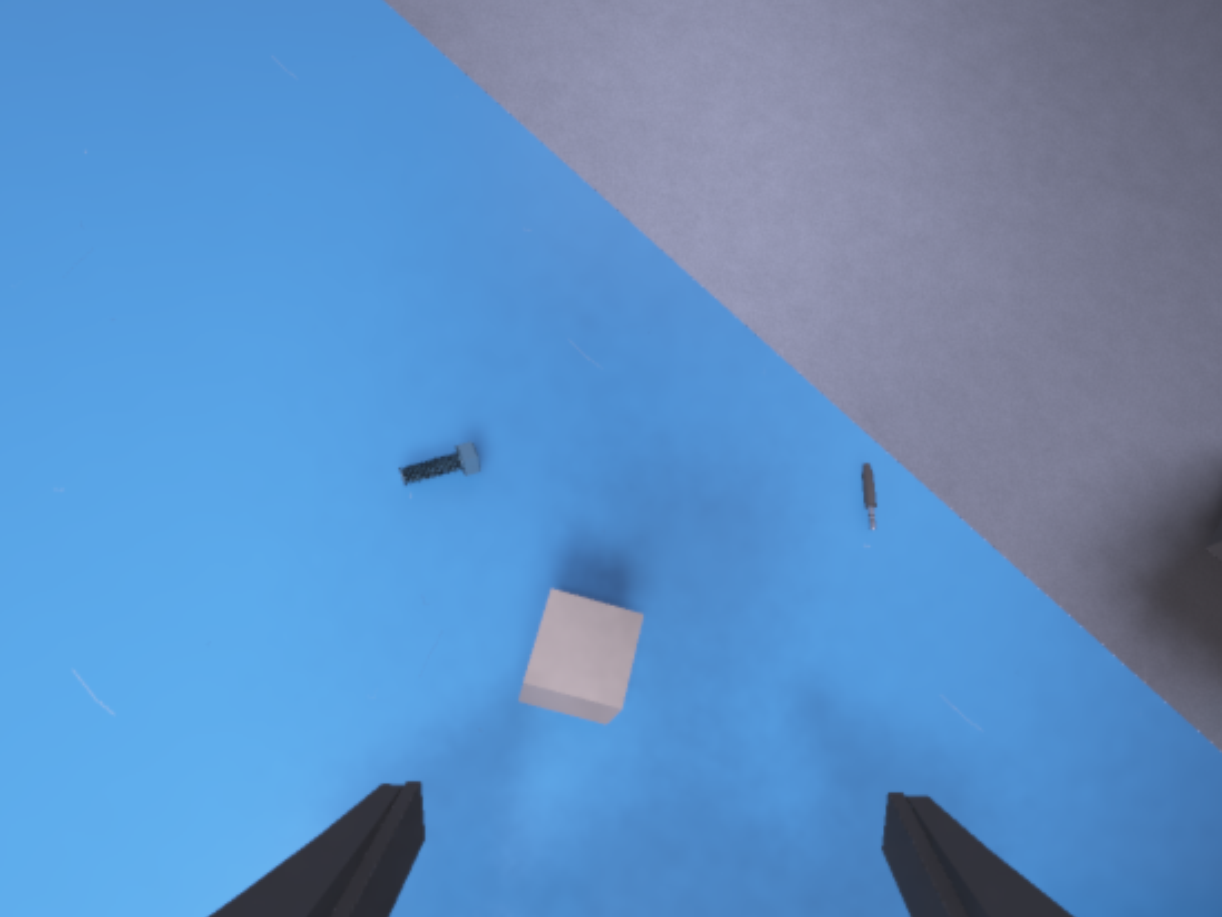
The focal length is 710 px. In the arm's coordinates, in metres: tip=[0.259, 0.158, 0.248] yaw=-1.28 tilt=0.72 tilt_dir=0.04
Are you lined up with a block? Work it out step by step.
Block: pixel (582, 657)
Spot straight below the gripper: (545, 834)
Gap right in the picture ≈ 0.006 m
Gap up in the picture ≈ 0.066 m
Picture right, in the arm's axes = (cos(yaw), sin(yaw)) = (cos(-1.28), sin(-1.28)) = (0.287, -0.958)
Picture up, in the arm's axes = (-sin(yaw), cos(yaw)) = (0.958, 0.287)
Move = gap right * picture right + gap up * picture up = 0.006 * (0.287, -0.958) + 0.066 * (0.958, 0.287) = (0.065, 0.013) m
Goal = tip + move = (0.259, 0.158) + (0.065, 0.013) = (0.324, 0.171) m
Distance to move = sqrt(0.065^2 + 0.013^2) = 0.066 m
Lined up (within 0.02 m)? 0.066 >= 0.02, so no
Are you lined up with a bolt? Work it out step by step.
Bolt: pixel (444, 464)
Spot straight below the gripper: (545, 834)
Gap right in the picture ≈ -0.065 m
Gap up in the picture ≈ 0.164 m
Picture right, in the arm's axes = (cos(yaw), sin(yaw)) = (cos(-1.28), sin(-1.28)) = (0.287, -0.958)
Picture up, in the arm's axes = (-sin(yaw), cos(yaw)) = (0.958, 0.287)
Move = gap right * picture right + gap up * picture up = -0.065 * (0.287, -0.958) + 0.164 * (0.958, 0.287) = (0.138, 0.109) m
Goal = tip + move = (0.259, 0.158) + (0.138, 0.109) = (0.397, 0.267) m
Distance to move = sqrt(0.138^2 + 0.109^2) = 0.176 m
Lined up (within 0.02 m)? 0.176 >= 0.02, so no
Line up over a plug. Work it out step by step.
Plug: pixel (869, 492)
Spot straight below the gripper: (545, 834)
Gap right in the picture ≈ 0.166 m
Gap up in the picture ≈ 0.180 m
Picture right, in the arm's axes = (cos(yaw), sin(yaw)) = (cos(-1.28), sin(-1.28)) = (0.287, -0.958)
Picture up, in the arm's axes = (-sin(yaw), cos(yaw)) = (0.958, 0.287)
Move = gap right * picture right + gap up * picture up = 0.166 * (0.287, -0.958) + 0.180 * (0.958, 0.287) = (0.220, -0.107) m
Goal = tip + move = (0.259, 0.158) + (0.220, -0.107) = (0.479, 0.051) m
Distance to move = sqrt(0.220^2 + (-0.107)^2) = 0.245 m
Lined up before the move (within 0.02 m)? 0.245 >= 0.02, so no
